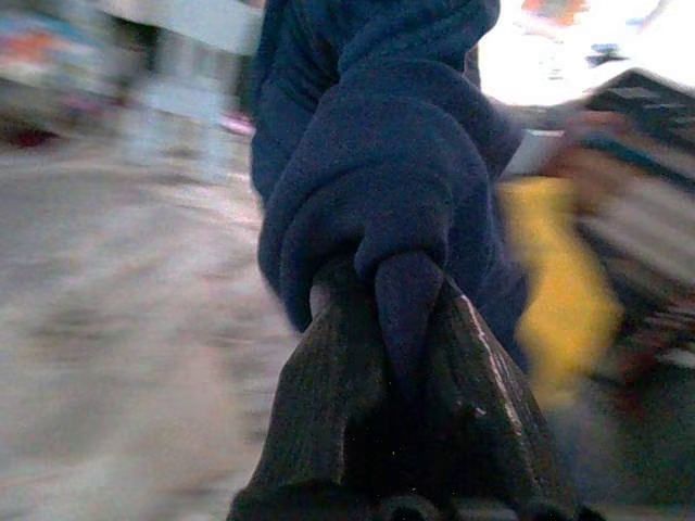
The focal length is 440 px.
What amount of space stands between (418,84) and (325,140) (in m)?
0.029

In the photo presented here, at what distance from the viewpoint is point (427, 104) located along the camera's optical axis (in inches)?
3.75

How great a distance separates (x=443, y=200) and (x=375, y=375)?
0.121ft

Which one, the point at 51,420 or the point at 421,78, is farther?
the point at 51,420

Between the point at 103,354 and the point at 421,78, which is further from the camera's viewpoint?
the point at 103,354

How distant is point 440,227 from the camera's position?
0.076 m

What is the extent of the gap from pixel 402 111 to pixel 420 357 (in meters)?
0.054

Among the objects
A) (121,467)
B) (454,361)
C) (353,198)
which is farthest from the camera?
(121,467)

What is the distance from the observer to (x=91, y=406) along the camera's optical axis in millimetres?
827

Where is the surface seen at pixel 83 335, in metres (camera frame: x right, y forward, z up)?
(-0.551, 0.920, -0.168)

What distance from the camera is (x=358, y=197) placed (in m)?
0.082

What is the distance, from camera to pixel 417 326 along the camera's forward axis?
0.067 m

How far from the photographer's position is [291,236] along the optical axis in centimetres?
9.1

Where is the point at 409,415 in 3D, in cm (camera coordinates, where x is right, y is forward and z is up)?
(0.9, 6.3, -2.3)

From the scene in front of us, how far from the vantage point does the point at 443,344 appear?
2.49 inches

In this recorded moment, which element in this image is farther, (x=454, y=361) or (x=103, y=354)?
(x=103, y=354)

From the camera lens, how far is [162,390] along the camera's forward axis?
0.893 m

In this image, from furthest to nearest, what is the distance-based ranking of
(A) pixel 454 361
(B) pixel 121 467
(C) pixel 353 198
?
1. (B) pixel 121 467
2. (C) pixel 353 198
3. (A) pixel 454 361

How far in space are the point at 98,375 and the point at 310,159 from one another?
3.125ft

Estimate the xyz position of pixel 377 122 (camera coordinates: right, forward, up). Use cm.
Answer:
(0.6, 9.2, 2.8)

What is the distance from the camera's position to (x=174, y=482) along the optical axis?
2.596ft

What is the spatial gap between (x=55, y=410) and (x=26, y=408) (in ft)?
0.152
